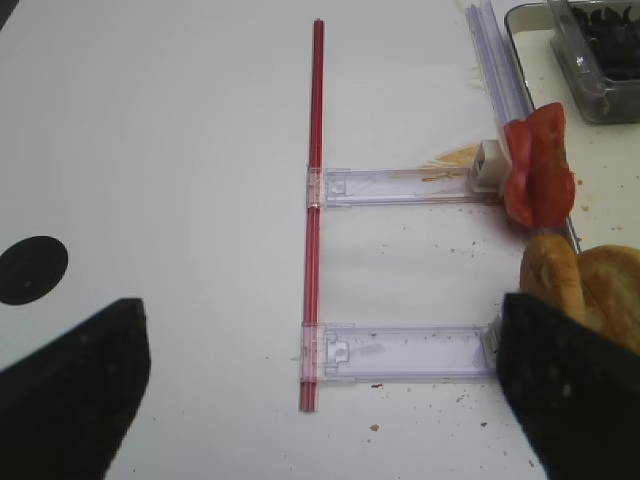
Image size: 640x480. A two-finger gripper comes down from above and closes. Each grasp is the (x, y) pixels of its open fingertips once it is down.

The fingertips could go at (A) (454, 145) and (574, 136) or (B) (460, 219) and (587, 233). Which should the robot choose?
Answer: A

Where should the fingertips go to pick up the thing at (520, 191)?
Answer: [[459, 169], [581, 190]]

